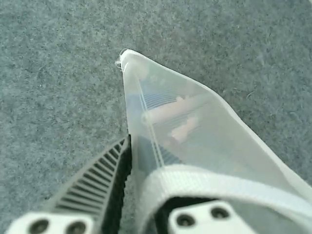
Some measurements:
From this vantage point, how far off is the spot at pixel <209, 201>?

8 cm.

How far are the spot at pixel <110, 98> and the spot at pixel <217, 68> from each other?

13 cm.

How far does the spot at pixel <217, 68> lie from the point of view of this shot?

27 cm.

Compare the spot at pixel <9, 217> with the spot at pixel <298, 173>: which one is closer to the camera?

The spot at pixel <9, 217>.

